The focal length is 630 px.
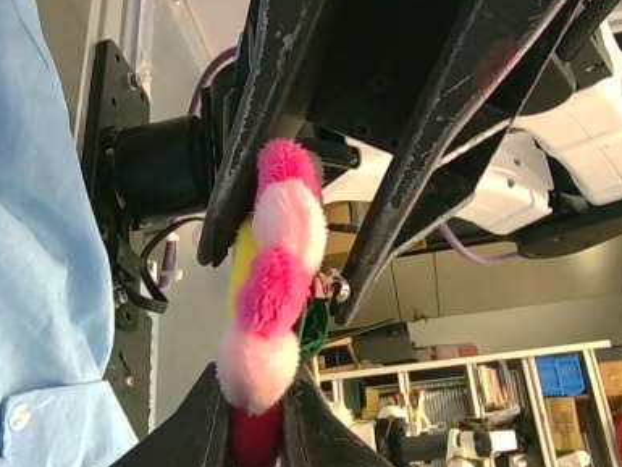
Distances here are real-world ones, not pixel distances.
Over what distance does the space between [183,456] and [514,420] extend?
11.992 ft

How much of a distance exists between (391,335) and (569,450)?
1389 millimetres

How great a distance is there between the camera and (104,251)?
0.296 meters

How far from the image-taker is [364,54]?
18.1 centimetres

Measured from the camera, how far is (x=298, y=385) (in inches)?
4.76

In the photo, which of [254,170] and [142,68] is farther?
[142,68]

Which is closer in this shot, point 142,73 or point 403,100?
point 403,100

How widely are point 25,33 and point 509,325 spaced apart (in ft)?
14.502

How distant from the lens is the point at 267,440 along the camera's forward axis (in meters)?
0.107

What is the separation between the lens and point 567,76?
28.8 centimetres

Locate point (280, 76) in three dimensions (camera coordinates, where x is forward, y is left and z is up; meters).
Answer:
(0.135, 0.007, 0.032)

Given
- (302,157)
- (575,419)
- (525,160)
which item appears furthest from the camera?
(575,419)

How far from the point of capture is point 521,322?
171.97 inches

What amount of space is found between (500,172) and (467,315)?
13.724ft

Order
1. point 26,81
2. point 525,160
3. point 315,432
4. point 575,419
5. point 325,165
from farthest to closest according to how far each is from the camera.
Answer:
point 575,419
point 525,160
point 325,165
point 26,81
point 315,432

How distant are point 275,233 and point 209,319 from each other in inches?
19.01

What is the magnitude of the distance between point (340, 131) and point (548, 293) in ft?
14.795

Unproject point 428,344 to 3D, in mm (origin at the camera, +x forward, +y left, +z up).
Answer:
(4393, -808, -774)

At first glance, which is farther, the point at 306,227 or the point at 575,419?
the point at 575,419

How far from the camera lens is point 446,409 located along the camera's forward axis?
3652 millimetres

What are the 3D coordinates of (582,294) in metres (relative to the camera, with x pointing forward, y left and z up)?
(4.399, -1.822, -0.423)

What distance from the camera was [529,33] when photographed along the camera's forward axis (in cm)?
13.7

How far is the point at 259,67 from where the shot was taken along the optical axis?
0.135 metres
